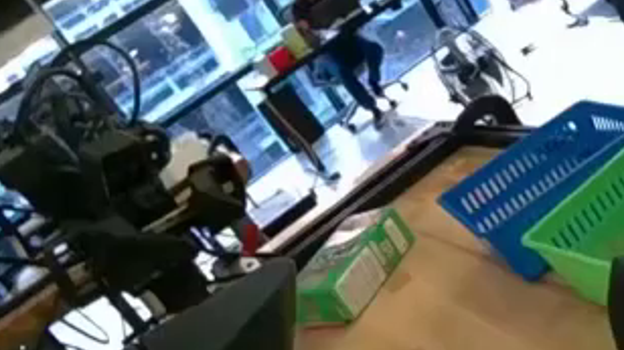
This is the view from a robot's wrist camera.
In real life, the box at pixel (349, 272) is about 13.6 centimetres long.
